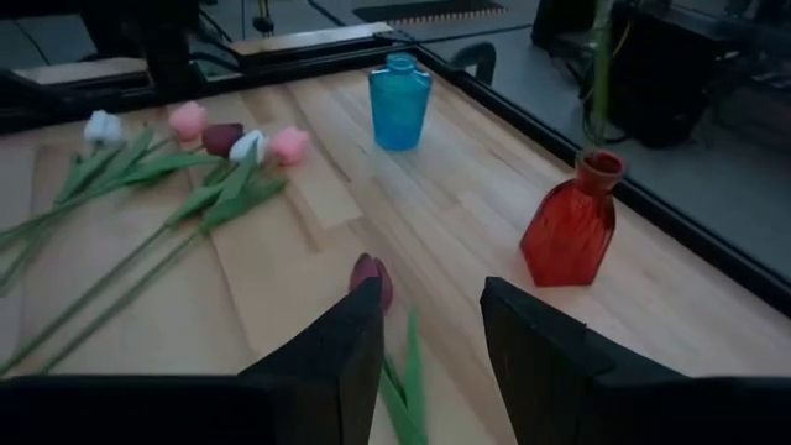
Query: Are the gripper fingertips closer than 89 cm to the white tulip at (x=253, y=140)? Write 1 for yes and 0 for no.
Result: 1
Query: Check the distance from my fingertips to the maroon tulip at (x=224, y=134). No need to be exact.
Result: about 39 cm
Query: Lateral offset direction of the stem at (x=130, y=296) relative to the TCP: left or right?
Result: left
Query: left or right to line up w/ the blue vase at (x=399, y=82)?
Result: left
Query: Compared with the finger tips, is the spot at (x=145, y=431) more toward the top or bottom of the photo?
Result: bottom
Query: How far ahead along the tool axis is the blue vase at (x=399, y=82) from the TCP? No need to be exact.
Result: about 36 cm
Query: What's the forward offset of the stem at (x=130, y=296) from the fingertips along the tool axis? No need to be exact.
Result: about 17 cm
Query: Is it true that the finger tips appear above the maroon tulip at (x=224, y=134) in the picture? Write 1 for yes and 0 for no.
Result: 0
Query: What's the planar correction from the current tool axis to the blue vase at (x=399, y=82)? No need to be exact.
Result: left 1 cm and up 5 cm
